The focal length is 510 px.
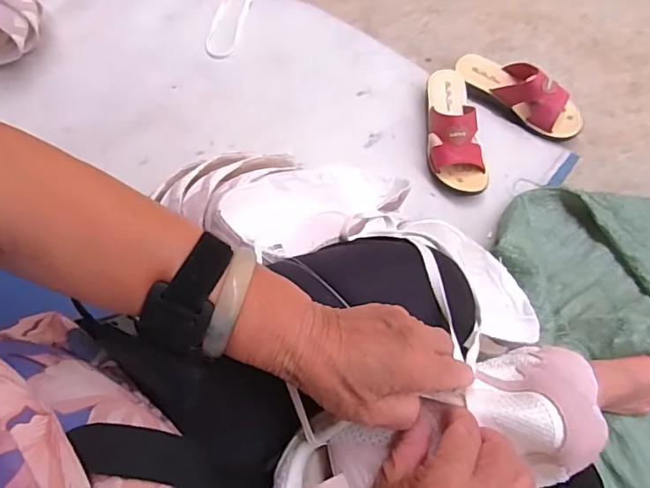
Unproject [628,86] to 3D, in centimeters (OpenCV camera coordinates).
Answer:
(53.2, -27.7, 92.7)

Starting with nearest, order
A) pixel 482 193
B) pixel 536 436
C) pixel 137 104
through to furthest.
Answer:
pixel 536 436 → pixel 482 193 → pixel 137 104

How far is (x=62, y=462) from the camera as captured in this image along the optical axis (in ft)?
0.72

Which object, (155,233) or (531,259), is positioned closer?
(155,233)

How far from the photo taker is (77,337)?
0.36 m

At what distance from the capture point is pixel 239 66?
3.146 feet

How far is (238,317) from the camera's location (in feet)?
0.90

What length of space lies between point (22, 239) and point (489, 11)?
0.97 metres

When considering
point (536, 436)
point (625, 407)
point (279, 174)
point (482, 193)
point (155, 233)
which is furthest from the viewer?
point (482, 193)

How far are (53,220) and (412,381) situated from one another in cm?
21.0

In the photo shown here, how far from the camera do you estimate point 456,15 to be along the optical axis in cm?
97.8

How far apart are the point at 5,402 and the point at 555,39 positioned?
105.3 centimetres

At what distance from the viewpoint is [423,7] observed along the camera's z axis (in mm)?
978

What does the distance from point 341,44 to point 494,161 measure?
0.36m

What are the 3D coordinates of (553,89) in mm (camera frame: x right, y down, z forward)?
(369, -249, 846)

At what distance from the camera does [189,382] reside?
0.31m

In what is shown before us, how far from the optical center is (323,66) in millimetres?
950

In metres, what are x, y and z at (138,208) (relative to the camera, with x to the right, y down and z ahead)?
(-0.102, -0.019, 0.272)

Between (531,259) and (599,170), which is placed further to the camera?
(599,170)

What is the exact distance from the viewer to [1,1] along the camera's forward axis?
847mm

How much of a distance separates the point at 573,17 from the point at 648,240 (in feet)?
1.53

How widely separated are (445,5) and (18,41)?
798 millimetres

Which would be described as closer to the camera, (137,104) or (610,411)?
(610,411)
